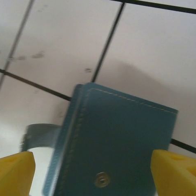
Which sits closer to the camera, pixel x=104, y=168 or the white tiled table at pixel x=60, y=37, in this frame?
Pixel x=104, y=168 sits closer.
5.2 cm — is pixel x=190, y=89 closer than that to the camera?
nope
So how far away from us is pixel x=118, y=176 in this picture?
The camera is 9.6 cm from pixel x=118, y=176.
Nearer to camera: pixel x=7, y=144, or pixel x=190, y=72?
Pixel x=190, y=72 sits closer.
Camera-to-pixel x=53, y=74 range?
15.4 cm.
Along the viewing direction, how far away is pixel x=65, y=50?
Somewhere near 15.4 cm.
